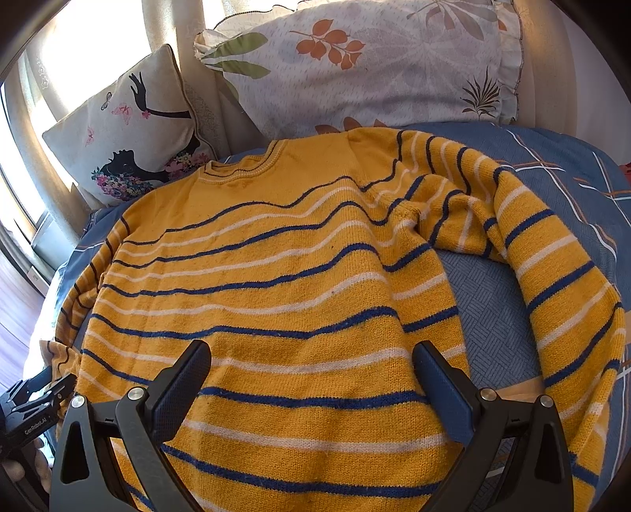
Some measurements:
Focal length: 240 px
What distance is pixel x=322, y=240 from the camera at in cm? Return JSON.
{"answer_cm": 16.2}
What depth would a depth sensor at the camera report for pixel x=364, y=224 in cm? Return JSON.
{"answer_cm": 14.5}
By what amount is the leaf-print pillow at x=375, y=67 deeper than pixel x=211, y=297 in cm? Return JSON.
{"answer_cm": 5.2}
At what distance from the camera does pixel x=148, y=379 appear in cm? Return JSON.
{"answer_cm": 13.2}
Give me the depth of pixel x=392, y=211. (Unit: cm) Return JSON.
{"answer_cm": 15.0}
